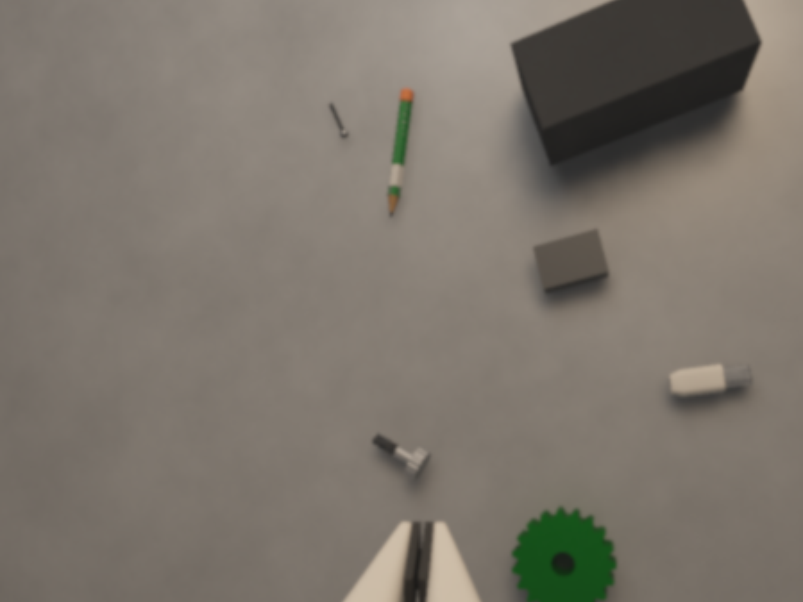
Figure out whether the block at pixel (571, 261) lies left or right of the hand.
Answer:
right
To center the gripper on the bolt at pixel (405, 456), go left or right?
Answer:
left
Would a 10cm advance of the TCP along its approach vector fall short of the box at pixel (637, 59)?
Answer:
Yep.
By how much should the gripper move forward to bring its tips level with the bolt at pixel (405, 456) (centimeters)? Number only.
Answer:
26.0
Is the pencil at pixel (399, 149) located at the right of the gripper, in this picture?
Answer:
Nope.
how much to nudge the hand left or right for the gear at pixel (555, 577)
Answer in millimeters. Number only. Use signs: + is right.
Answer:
56
